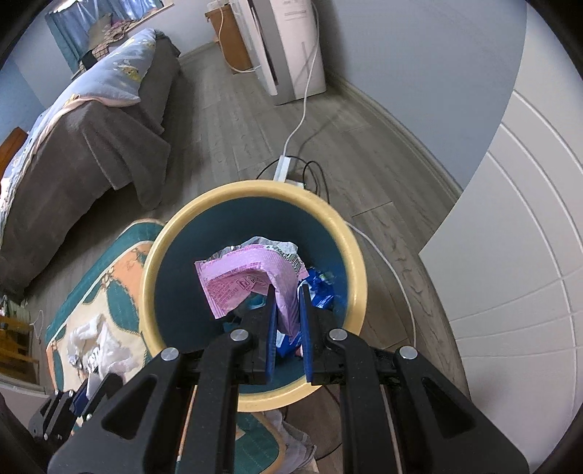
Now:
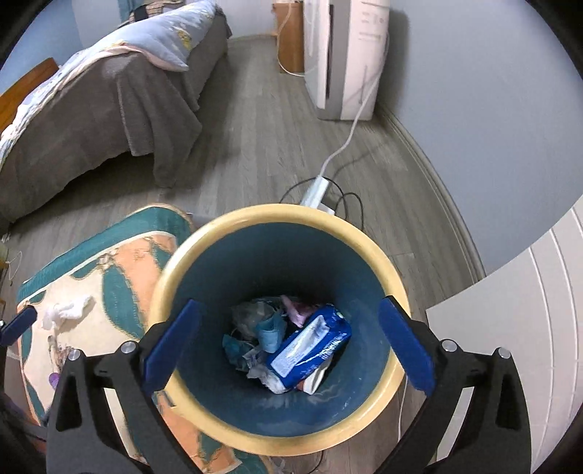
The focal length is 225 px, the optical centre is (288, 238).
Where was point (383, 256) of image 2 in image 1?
[321, 202]
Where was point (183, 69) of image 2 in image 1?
[136, 101]
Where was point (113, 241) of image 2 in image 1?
[109, 261]
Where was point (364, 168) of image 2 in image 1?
[327, 136]
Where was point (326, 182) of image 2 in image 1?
[289, 160]
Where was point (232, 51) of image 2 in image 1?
[186, 67]
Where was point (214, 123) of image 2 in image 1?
[182, 139]
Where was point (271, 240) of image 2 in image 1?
[227, 219]
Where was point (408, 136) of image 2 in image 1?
[363, 95]
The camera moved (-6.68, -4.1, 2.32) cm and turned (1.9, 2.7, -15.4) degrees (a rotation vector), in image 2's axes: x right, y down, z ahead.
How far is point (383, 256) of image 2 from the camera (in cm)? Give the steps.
In image 1: (321, 202)
Lens distortion: too large to triangulate
Depth ~ 21.9 cm
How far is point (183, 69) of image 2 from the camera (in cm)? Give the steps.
In image 1: (136, 101)
Lens distortion: too large to triangulate
Depth ~ 45.5 cm
